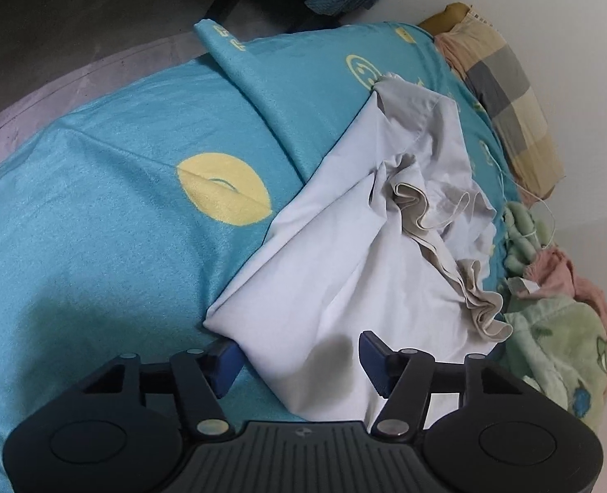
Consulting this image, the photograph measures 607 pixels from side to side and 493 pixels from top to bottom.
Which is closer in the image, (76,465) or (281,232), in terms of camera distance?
(76,465)

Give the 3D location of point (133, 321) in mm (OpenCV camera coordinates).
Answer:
(-86, 36, 137)

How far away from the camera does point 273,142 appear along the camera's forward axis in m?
0.230

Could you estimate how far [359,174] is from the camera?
0.256 metres

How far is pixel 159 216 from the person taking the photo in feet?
0.523

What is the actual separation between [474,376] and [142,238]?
0.162 m

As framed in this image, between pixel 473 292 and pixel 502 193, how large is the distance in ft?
1.947

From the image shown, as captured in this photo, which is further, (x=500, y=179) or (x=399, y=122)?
(x=500, y=179)

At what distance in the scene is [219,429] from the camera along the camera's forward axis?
0.058 m

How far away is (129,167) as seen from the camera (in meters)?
0.158

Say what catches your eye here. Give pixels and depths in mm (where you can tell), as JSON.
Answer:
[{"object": "checked pillow", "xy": [507, 97], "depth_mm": 758}, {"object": "ruffled beige waistband", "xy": [445, 240]}, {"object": "green plush blanket", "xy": [565, 343], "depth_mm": 388}, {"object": "teal blanket", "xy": [94, 224], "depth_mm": 138}, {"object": "white garment", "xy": [351, 257], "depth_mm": 206}]

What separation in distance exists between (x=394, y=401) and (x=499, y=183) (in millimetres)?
857

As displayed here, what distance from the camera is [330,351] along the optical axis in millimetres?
177

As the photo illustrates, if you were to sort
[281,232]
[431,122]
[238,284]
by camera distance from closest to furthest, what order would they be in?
[238,284] < [281,232] < [431,122]

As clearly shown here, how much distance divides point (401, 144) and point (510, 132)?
0.793 metres

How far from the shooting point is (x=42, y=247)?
0.117 metres

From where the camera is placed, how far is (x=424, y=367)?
88 millimetres

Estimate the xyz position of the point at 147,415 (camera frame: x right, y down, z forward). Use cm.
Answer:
(-3.6, 3.8, 5.7)
